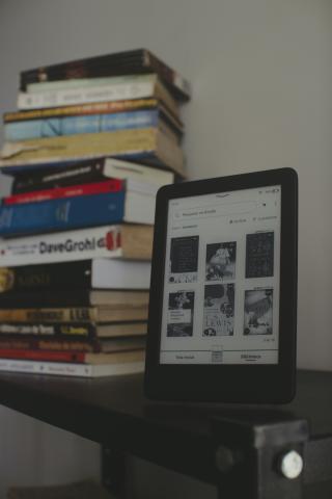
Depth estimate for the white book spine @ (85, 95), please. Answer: Approximately 0.881 m
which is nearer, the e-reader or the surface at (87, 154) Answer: The e-reader
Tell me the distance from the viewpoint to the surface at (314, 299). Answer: Approximately 0.796 m
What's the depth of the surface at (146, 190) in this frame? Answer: Approximately 0.822 m
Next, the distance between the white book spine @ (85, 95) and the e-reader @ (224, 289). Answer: Approximately 0.347 m
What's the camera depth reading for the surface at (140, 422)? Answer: Approximately 0.552 m
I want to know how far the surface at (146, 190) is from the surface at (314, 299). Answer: Approximately 0.195 m
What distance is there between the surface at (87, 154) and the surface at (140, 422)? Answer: Approximately 0.379 m
